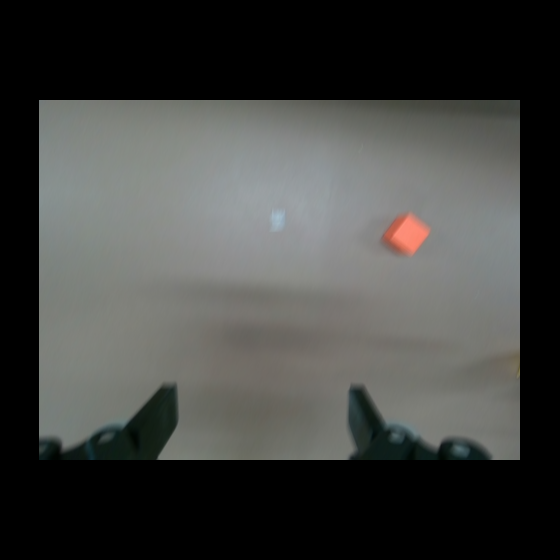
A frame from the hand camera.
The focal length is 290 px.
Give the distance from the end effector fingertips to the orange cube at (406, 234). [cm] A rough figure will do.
43
